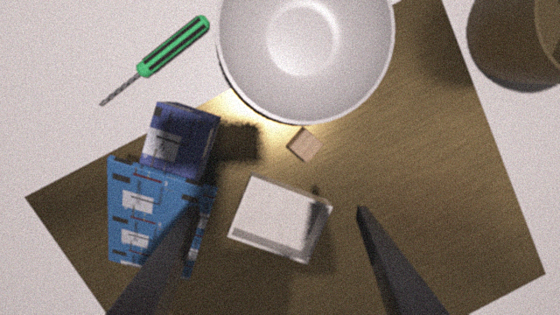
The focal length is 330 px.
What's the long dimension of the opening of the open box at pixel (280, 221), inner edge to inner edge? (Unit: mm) 77 mm
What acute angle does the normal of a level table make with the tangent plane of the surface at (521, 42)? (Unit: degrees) 1°
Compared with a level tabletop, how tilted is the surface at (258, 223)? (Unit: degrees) 0°
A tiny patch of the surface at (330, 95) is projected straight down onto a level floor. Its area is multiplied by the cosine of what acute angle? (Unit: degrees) 44°
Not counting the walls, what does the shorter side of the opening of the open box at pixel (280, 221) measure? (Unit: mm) 57 mm
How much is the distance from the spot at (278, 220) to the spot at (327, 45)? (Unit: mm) 178 mm
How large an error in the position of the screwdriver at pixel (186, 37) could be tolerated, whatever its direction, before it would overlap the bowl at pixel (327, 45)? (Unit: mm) 23 mm
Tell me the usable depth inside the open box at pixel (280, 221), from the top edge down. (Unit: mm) 21 mm
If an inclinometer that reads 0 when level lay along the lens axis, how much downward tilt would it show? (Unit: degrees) 79°
